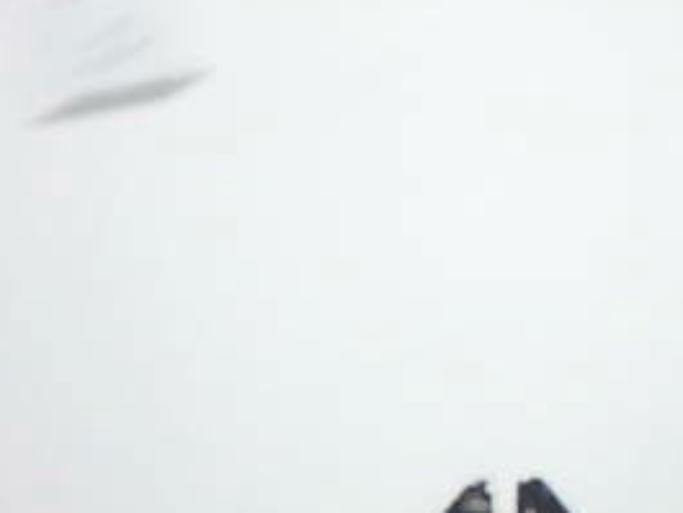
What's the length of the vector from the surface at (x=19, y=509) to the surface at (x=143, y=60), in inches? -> about 11.8 in
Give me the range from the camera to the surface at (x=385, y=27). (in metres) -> about 0.796 m
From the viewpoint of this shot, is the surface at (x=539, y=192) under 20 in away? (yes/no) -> no
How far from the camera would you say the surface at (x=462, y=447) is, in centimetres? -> about 81.6 cm
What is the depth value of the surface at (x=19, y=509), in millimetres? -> about 789 mm
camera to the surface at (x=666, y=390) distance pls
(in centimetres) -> about 83.3 cm
